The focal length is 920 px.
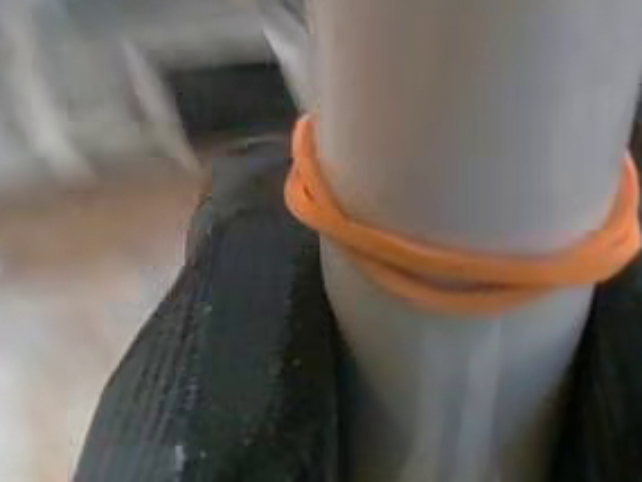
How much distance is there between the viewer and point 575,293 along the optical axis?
0.211 ft

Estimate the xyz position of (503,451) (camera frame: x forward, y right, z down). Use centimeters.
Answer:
(7.4, 1.4, 1.6)

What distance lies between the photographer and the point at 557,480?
82 mm

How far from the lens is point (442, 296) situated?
2.45 inches

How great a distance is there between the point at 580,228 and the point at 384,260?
0.042 ft

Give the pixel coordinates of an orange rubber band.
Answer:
[458,260]

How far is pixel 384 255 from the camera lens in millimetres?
61

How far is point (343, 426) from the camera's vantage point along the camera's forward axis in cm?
7.7

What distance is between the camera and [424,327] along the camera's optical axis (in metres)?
0.07

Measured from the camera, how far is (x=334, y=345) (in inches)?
2.76

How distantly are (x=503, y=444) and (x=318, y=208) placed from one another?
0.083ft

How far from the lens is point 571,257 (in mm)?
60

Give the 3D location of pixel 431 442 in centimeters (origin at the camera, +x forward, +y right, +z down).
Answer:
(7.3, 0.8, 1.5)
